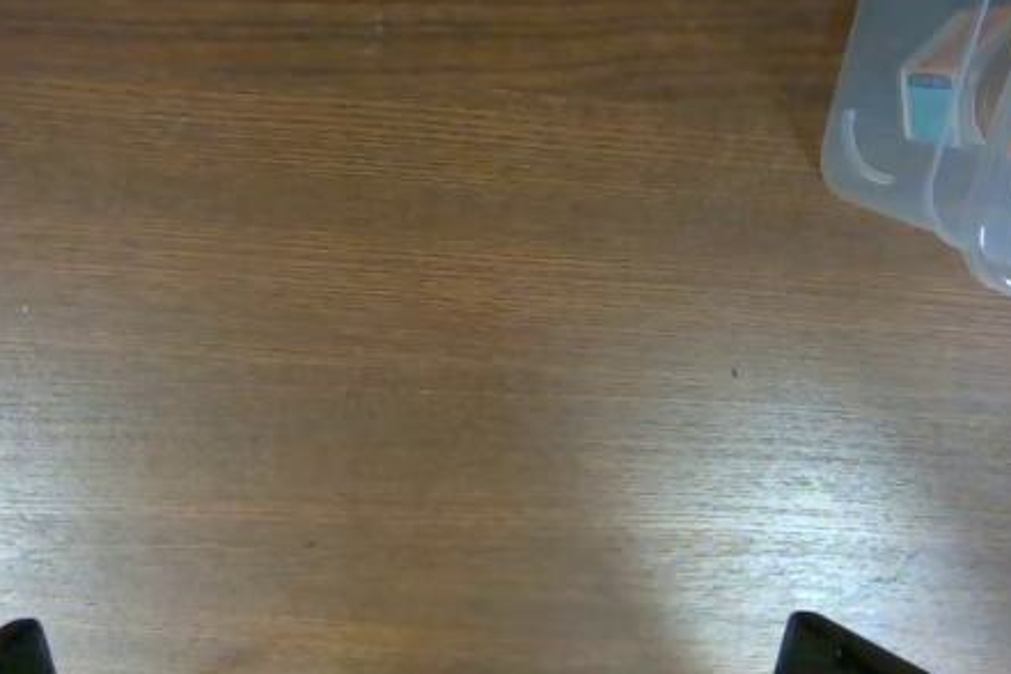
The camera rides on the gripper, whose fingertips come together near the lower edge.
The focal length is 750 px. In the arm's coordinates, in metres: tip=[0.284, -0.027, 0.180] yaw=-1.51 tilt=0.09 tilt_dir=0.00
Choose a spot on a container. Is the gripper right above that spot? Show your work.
Container: at (957, 83)
Where the gripper would land: (418, 299)
Error right in the image ≈ 0.134 m
Error up in the image ≈ 0.073 m
Image right, in the arm's axes = (cos(yaw), sin(yaw)) = (cos(-1.51), sin(-1.51)) = (0.061, -0.998)
Image up, in the arm's axes = (-sin(yaw), cos(yaw)) = (0.998, 0.061)
Move = error right · image right + error up · image up = 0.134 · (0.061, -0.998) + 0.073 · (0.998, 0.061) = (0.081, -0.129) m
New position = tip + move = (0.284, -0.027) + (0.081, -0.129) = (0.365, -0.156) m
Distance to move = √(0.081² + (-0.129)²) = 0.152 m
Lined up (within 0.02 m)? 0.152 ≥ 0.02, so no
